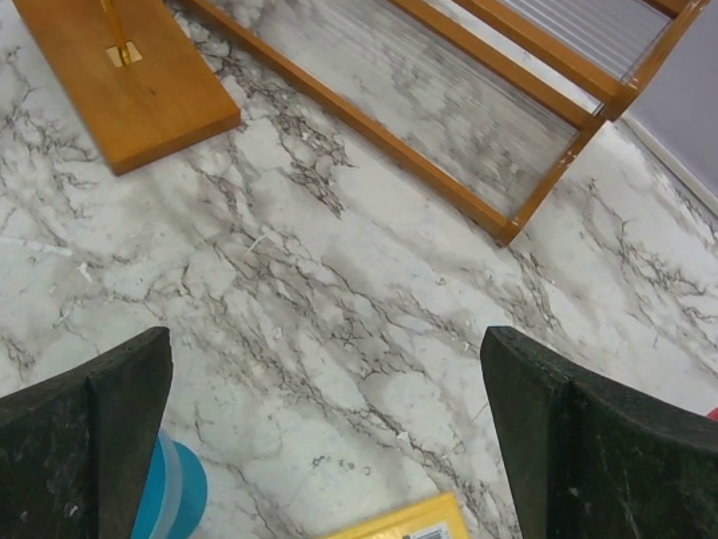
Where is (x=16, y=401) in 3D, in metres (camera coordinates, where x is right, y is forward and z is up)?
(-0.061, 0.091, -0.023)

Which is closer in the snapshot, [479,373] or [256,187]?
[479,373]

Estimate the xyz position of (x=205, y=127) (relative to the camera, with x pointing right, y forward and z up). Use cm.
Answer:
(-13.4, 45.4, 12.3)

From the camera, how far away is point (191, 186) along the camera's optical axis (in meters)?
0.45

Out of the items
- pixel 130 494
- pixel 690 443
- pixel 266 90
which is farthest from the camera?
pixel 266 90

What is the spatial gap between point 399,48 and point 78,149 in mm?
331

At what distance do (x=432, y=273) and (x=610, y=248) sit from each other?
0.18 meters

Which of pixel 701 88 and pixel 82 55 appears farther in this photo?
pixel 701 88

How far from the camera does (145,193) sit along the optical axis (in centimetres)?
43.8

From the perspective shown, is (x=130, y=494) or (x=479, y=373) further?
(x=479, y=373)

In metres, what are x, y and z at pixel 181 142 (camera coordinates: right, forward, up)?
(-0.153, 0.450, 0.109)

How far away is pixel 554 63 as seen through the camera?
0.36 metres

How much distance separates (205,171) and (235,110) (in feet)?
0.20

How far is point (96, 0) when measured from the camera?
488mm

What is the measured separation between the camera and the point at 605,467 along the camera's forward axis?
0.08 m

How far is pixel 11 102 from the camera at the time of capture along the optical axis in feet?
1.48

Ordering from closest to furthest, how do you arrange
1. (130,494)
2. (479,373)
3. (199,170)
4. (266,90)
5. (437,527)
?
(130,494) → (437,527) → (479,373) → (199,170) → (266,90)

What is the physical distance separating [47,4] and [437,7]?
40.0cm

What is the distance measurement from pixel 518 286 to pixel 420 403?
139 millimetres

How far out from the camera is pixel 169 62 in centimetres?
47.3

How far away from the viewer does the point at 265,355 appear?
399mm

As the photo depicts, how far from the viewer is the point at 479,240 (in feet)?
1.56

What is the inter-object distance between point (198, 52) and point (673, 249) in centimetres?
48.7
